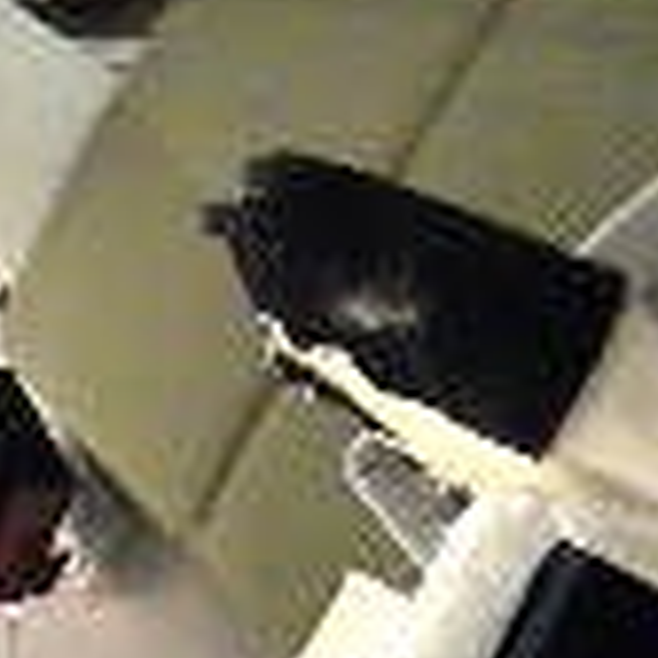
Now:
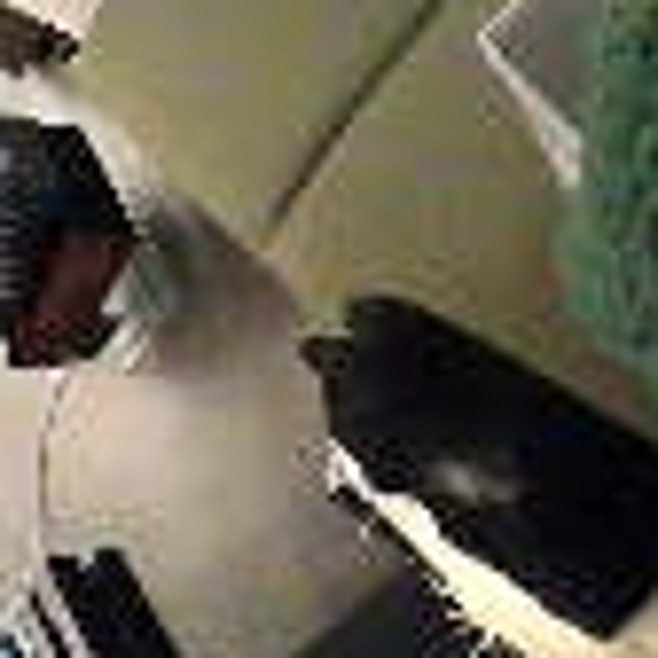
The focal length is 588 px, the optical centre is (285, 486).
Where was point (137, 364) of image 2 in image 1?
[87, 591]
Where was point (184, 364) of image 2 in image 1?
[128, 594]
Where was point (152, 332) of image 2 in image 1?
[98, 562]
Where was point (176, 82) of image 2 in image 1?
[95, 371]
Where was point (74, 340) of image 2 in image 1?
[26, 578]
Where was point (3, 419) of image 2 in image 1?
out of view
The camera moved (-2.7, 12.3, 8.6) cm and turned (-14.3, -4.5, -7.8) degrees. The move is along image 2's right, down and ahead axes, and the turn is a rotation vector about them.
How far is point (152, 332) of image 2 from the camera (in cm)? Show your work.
Same point in image 1: (98, 562)
Lens distortion: small
Without the rotation = (98, 562) rotated by (14.3, 4.5, 7.8) degrees = (149, 392)
Disparity in y = 392 - 332 = 60 px
Pixels from centre = 392 - 486 = -94 px
Depth = (focal length * move down - pixels from centre * move ahead) / disparity = (588 * 12.3 - (-94) * 8.6) / 60 = (7232.4 - (-808.4)) / 60 = 8040.8 / 60 = 134.0 cm
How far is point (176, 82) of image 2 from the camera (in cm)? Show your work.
Same point in image 1: (95, 371)
Lens distortion: too large to triangulate
Depth ~ 61.1 cm
